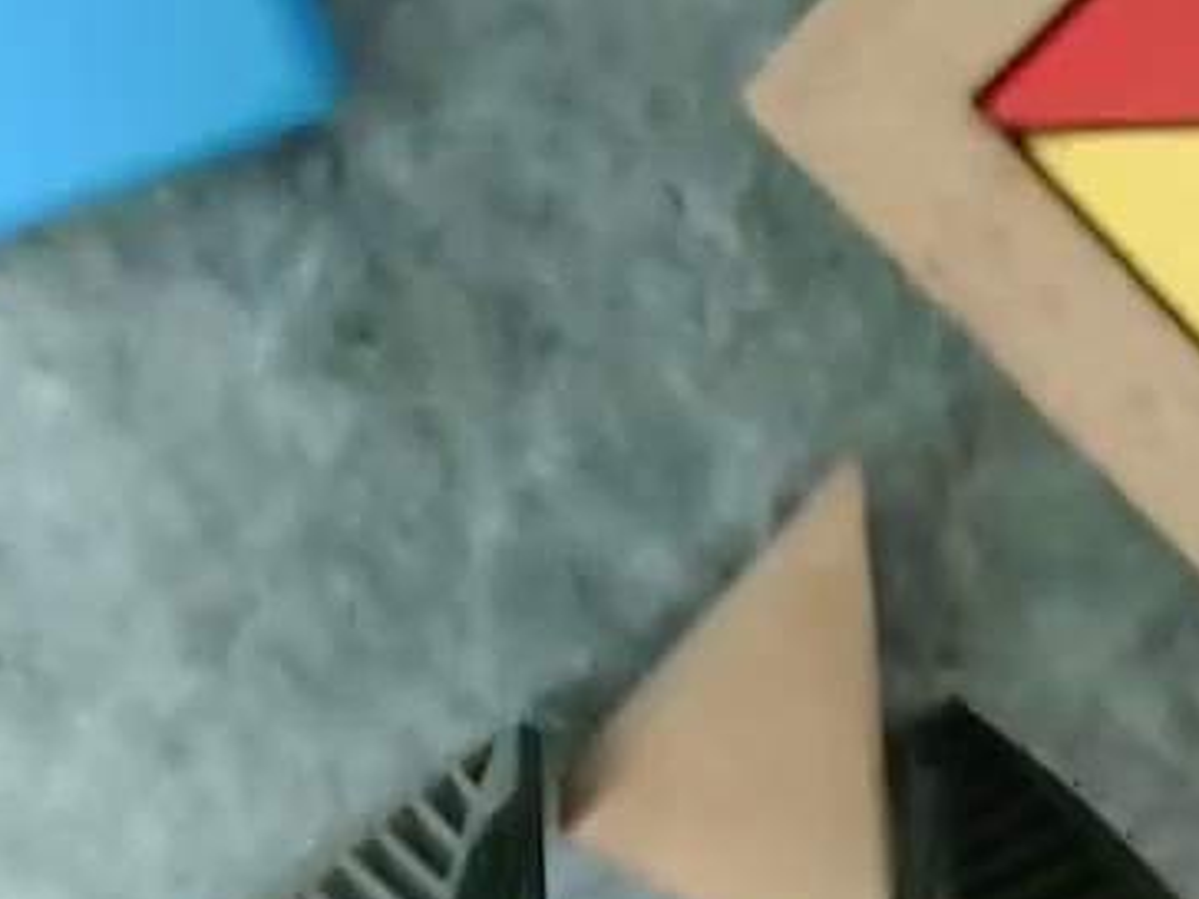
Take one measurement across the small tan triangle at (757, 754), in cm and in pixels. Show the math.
Real span ~ 2.4 cm
Opposite edges: (581, 771), (883, 742)
Apparent span = sqrt((883 - 581)**2 + (771 - 742)**2) = 303 px
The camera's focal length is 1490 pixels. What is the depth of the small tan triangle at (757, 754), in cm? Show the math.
Depth = focal length * real span / apparent span = 1490 * 2.4 / 303 = 11.8 cm
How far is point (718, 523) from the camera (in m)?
0.113
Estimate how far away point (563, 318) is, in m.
0.107
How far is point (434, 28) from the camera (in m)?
0.099
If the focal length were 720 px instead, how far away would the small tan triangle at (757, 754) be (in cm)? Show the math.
Depth = focal length * real span / apparent span = 720 * 2.4 / 303 = 5.7 cm
